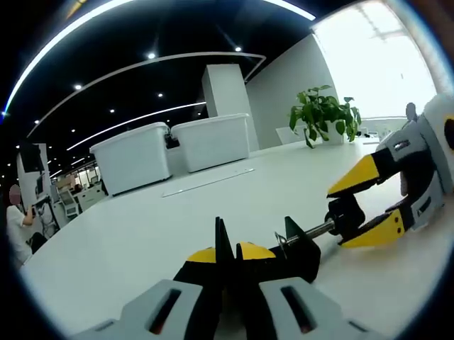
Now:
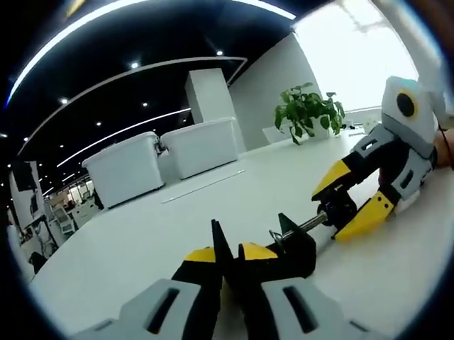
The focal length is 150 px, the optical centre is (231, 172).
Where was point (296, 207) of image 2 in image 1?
[304, 216]
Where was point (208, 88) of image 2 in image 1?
[224, 83]
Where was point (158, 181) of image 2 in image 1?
[165, 173]
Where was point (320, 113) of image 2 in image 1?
[337, 118]
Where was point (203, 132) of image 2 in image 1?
[215, 126]
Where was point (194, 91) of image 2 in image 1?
[210, 85]
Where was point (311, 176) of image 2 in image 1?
[322, 183]
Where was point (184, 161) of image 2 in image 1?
[194, 155]
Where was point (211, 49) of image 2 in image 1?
[229, 44]
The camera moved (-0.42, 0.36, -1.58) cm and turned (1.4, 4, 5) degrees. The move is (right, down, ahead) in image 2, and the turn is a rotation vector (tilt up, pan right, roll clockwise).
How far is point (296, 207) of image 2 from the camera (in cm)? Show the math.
Same point in image 1: (304, 216)
Lens distortion: too large to triangulate
Depth by eye ~ 18.3 cm
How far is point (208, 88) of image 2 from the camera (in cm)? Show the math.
Same point in image 1: (224, 83)
Lens distortion: too large to triangulate
Depth by eye ~ 277.7 cm
